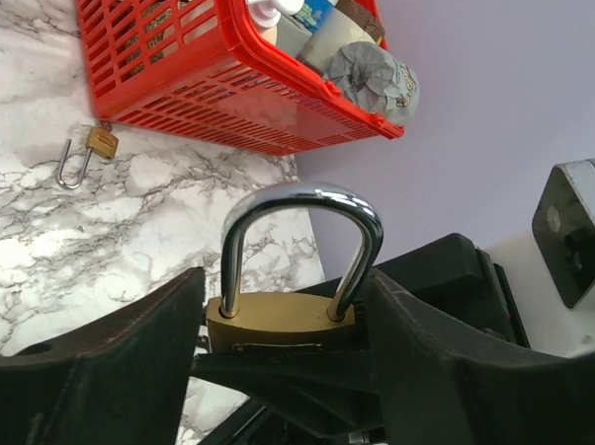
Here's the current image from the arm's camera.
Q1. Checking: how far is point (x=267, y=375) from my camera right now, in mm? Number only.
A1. 157

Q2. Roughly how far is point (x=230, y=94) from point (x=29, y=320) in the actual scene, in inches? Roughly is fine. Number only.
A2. 11

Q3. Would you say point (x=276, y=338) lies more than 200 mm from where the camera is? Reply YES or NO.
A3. NO

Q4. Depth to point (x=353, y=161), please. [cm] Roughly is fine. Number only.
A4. 80

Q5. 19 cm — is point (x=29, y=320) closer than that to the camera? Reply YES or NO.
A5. NO

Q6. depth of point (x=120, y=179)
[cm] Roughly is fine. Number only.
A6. 44

